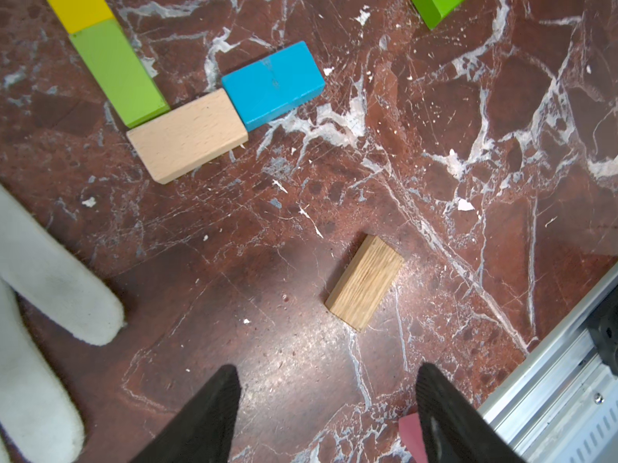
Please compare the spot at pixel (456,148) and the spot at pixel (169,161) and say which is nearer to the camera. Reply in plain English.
Looking at the spot at pixel (456,148) and the spot at pixel (169,161), what sits nearer the lens is the spot at pixel (169,161).
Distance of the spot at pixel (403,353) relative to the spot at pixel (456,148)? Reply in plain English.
The distance from the spot at pixel (456,148) to the spot at pixel (403,353) is 164 mm.
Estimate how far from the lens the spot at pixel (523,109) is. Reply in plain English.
Along the camera's viewing axis, the spot at pixel (523,109) is 223 mm out.
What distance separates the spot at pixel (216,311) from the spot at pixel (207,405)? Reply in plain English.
As the crow flies, the spot at pixel (216,311) to the spot at pixel (207,405) is 104 mm.
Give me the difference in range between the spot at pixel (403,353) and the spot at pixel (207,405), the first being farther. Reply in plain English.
Seen from the camera, the spot at pixel (403,353) lies further off than the spot at pixel (207,405) by about 126 mm.
